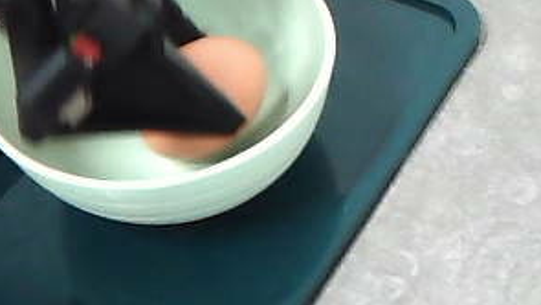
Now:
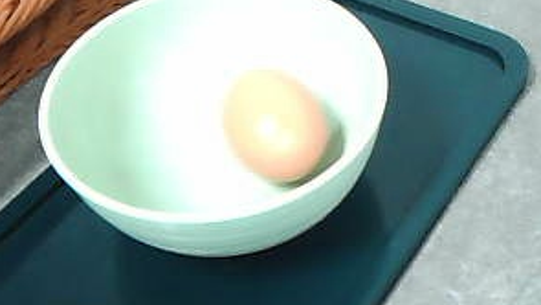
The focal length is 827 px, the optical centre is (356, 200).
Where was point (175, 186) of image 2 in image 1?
[120, 153]
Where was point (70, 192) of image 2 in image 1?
[10, 162]
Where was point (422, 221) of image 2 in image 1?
[375, 183]
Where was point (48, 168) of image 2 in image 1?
out of view
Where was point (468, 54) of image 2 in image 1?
[419, 13]
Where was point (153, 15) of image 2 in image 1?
out of view
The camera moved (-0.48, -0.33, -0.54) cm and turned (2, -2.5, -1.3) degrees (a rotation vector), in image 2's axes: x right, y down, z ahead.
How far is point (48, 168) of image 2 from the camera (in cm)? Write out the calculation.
Match in image 1: out of view, so can't triangulate
Depth ≈ 37.5 cm
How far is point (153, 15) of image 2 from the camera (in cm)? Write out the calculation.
Match in image 1: out of view, so can't triangulate
Depth ≈ 35.2 cm
